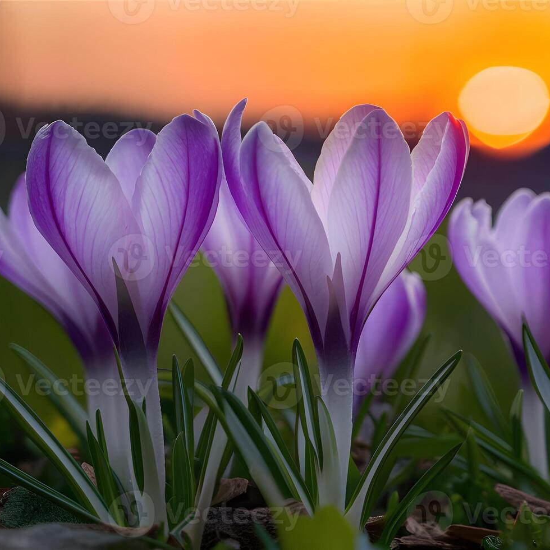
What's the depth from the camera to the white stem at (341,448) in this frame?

174 mm

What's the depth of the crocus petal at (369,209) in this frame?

167 mm

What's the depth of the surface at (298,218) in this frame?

164 mm

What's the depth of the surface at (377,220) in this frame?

168 mm

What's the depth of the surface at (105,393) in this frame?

191 mm

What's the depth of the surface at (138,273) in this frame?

169 mm

